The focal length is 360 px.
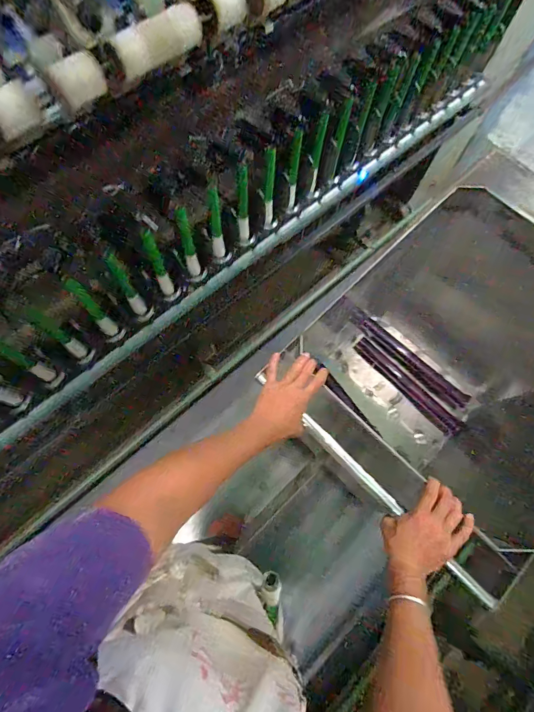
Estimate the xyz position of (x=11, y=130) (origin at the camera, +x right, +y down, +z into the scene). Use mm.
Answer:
(-281, -247, 399)

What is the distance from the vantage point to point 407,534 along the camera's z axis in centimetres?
53.4

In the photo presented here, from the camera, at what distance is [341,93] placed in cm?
72.6

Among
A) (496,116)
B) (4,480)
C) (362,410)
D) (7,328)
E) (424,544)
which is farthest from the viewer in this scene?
(496,116)

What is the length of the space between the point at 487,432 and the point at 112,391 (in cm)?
113.4

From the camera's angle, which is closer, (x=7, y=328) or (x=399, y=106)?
(x=7, y=328)

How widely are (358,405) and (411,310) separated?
1.402 ft

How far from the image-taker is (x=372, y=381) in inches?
53.27

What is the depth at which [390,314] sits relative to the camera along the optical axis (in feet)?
4.654

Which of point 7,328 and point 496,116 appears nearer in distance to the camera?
point 7,328

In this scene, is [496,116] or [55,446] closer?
[55,446]

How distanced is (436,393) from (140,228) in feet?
3.770

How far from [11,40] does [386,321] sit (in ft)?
4.236

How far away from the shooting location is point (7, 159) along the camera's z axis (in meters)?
0.425

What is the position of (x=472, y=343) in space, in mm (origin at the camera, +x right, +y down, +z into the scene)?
(712, -42, 1260)

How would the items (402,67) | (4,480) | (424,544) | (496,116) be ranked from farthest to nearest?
(496,116) > (402,67) > (4,480) > (424,544)

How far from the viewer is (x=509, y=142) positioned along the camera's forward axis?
2.148 metres

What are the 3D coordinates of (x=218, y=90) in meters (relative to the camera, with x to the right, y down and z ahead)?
(-0.077, -0.420, 0.573)

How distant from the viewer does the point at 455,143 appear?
5.453ft

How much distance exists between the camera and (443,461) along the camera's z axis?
1219 mm

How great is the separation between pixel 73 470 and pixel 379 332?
3.569 feet

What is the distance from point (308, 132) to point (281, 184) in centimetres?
11.0

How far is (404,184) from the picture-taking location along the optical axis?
1.420 m
